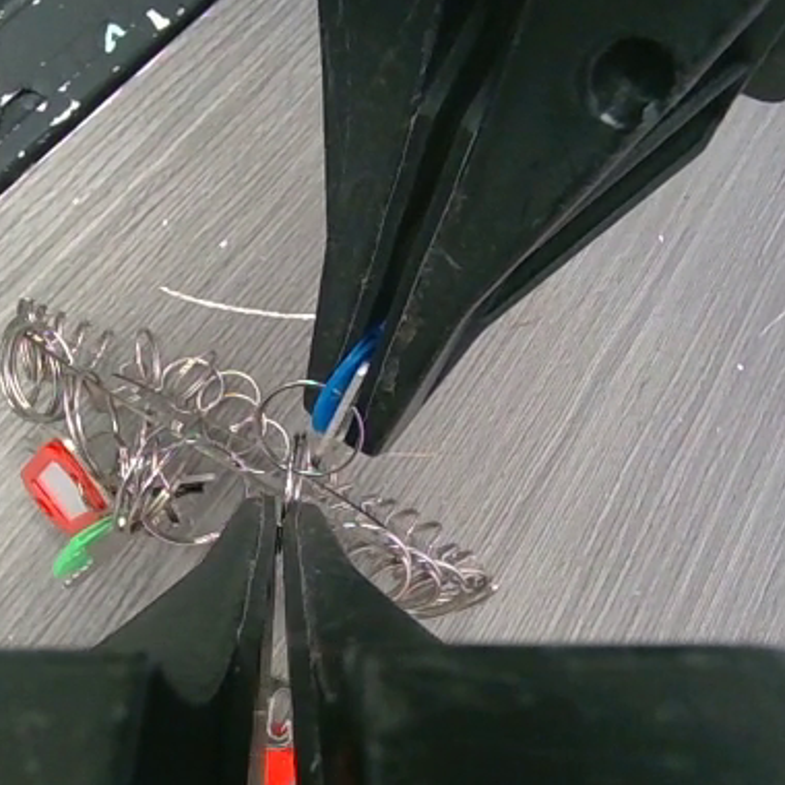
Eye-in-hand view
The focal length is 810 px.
Is nudging the red tag at 60,480 to the right in the camera frame the way to close the gap between it and the gripper?
yes
In a list sorted by decreasing x-coordinate, would an object exactly at the image centre come after or before the red tag at 60,480?
before
